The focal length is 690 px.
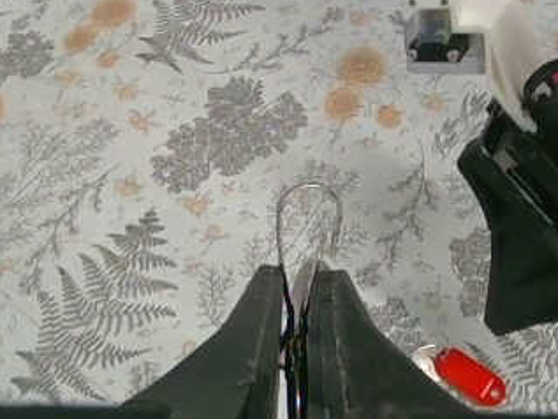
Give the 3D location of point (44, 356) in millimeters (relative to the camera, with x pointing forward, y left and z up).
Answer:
(483, 162, -102)

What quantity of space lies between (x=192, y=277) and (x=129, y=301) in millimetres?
48

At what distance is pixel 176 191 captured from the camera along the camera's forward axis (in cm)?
53.2

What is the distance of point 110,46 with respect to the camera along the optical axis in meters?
0.610

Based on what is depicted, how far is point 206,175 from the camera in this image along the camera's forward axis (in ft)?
1.755

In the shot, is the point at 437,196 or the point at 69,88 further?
the point at 69,88

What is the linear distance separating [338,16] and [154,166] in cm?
20.7

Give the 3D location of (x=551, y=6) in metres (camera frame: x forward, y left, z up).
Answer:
(0.571, -0.234, 0.174)

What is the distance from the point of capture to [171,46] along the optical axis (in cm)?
60.1

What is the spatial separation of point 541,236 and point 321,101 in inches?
11.08

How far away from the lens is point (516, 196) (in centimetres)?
30.0

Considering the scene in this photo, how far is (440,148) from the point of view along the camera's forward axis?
519mm

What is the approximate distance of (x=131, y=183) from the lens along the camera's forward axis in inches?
21.27

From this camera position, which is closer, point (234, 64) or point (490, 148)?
point (490, 148)

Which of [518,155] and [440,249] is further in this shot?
[440,249]

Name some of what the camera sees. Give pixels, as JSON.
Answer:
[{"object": "thin silvery wire keyring", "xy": [308, 227]}]

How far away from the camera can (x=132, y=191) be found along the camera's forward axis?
0.537 m

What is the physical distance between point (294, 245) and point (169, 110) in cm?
16.5
